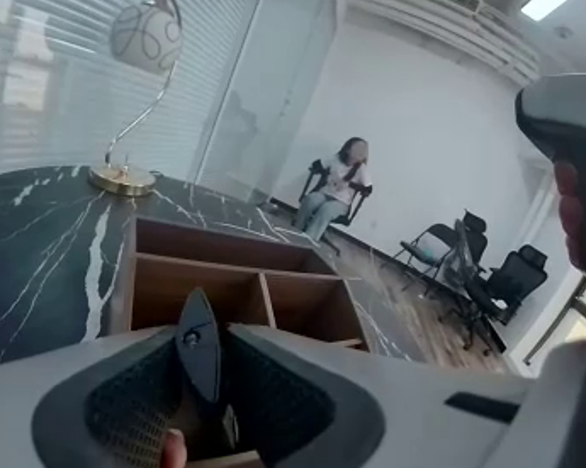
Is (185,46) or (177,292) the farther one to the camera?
(185,46)

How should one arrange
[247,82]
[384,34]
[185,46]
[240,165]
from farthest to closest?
[384,34] → [240,165] → [247,82] → [185,46]

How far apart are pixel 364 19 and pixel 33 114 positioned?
11.538ft

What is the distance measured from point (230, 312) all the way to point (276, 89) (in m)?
1.643

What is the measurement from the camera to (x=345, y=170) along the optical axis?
2.353 meters

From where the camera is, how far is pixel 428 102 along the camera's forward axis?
2883 millimetres

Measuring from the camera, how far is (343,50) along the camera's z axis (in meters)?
2.655

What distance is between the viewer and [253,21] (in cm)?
84.9

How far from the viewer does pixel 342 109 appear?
2889mm

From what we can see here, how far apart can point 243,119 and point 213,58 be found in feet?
1.649

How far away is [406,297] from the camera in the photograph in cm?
268.9

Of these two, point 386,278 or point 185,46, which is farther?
point 386,278

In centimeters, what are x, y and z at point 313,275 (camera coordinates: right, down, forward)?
(1.8, 3.5, 22.5)

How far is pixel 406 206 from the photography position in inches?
129.90

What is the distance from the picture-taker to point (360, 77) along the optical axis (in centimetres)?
277.0

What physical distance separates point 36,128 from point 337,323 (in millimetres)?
593

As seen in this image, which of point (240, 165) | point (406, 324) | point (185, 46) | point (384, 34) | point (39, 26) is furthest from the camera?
point (384, 34)

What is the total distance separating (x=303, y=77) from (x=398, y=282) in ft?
7.619

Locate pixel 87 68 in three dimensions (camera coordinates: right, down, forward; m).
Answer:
(-0.404, -0.345, 0.343)

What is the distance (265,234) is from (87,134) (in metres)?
0.487

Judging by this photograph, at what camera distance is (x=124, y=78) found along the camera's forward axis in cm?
45.3

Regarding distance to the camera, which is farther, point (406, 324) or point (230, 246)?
point (406, 324)

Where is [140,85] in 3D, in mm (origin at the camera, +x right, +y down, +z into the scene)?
(-378, -390, 512)
